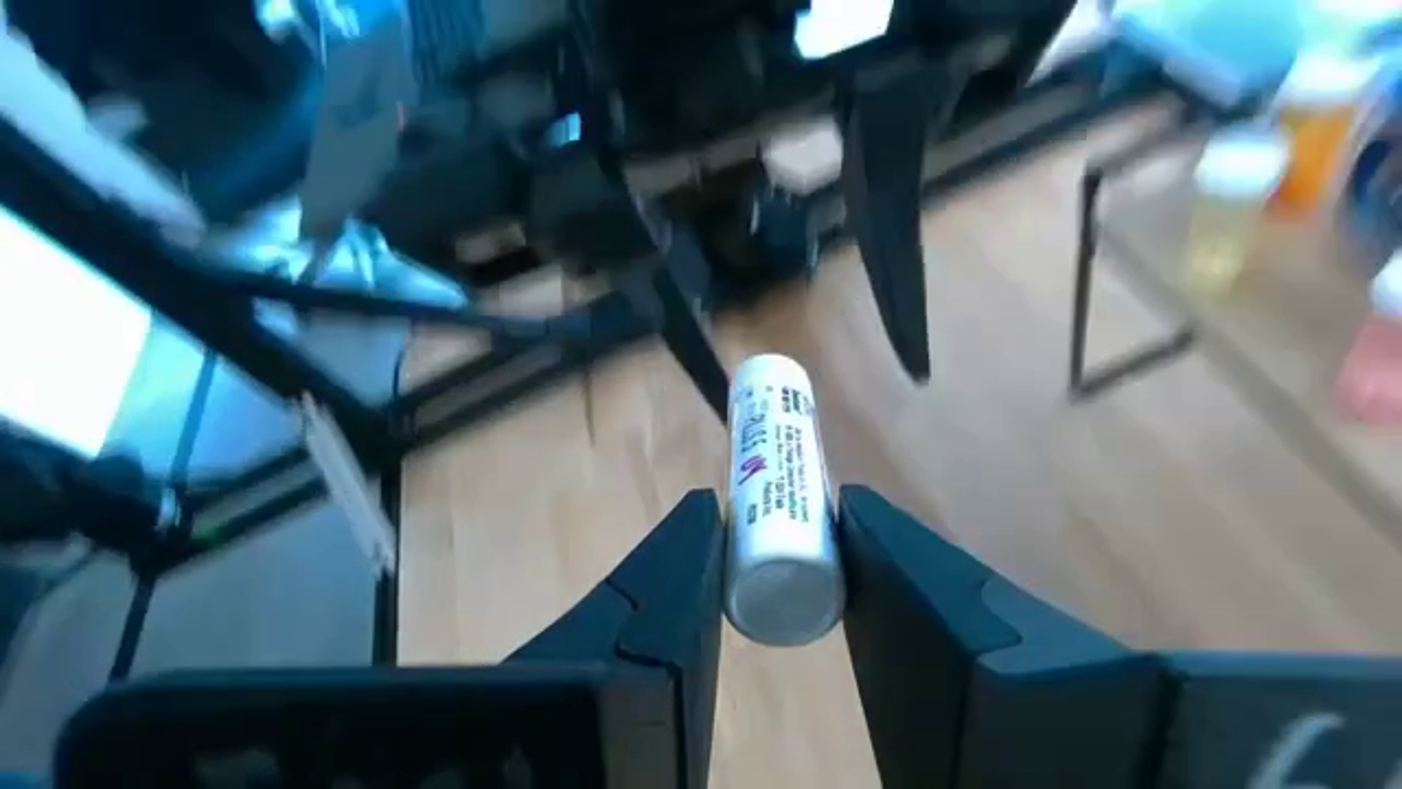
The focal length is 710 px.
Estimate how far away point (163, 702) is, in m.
0.03
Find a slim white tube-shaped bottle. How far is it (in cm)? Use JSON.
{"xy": [780, 502], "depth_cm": 9.8}
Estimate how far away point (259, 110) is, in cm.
219.7
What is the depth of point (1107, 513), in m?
0.41
